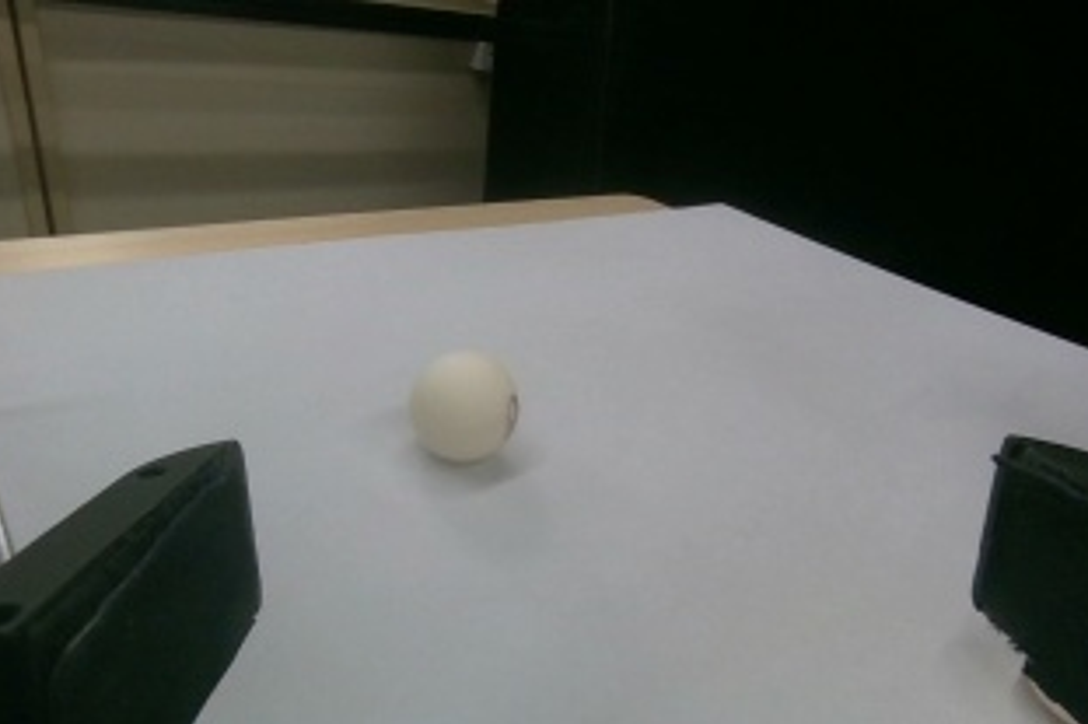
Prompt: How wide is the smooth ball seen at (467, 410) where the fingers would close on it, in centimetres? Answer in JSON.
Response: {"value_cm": 3.8}

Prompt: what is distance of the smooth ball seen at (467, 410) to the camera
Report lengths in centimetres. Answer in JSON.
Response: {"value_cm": 26.0}

